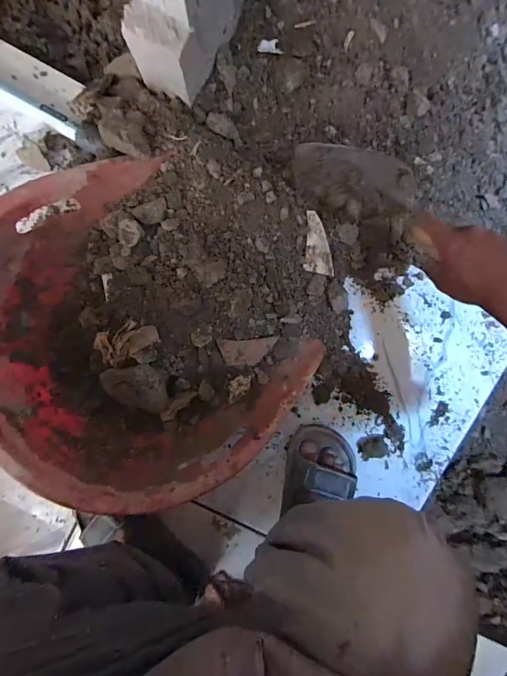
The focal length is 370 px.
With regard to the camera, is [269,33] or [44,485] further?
[269,33]

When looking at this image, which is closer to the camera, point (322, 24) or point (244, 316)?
point (244, 316)

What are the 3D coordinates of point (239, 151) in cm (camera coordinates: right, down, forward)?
(-2.1, -27.5, 54.2)

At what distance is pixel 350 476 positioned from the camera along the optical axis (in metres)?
0.572

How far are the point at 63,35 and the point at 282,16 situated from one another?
0.334 metres

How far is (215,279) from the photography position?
0.502 metres

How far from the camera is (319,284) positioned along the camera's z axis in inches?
21.86

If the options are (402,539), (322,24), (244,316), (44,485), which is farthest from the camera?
(322,24)

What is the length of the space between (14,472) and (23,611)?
0.454 feet

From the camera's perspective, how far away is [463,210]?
618 millimetres

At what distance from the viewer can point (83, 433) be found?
20.74 inches

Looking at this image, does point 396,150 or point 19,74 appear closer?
point 19,74

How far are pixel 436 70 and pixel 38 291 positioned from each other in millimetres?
743

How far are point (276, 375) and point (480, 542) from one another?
0.487 m

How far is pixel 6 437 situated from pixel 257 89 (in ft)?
1.955

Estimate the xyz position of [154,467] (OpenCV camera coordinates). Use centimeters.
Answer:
(-14.5, 18.9, 53.8)

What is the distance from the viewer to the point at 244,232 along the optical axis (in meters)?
0.539

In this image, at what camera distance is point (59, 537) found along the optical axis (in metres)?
0.610

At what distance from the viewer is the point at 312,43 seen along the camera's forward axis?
58.3 cm

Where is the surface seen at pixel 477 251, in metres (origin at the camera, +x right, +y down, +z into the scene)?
(0.232, -0.090, 0.381)

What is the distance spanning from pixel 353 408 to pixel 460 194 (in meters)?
0.406

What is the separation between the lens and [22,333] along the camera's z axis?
52.4 centimetres

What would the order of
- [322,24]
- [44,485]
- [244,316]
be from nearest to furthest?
1. [44,485]
2. [244,316]
3. [322,24]
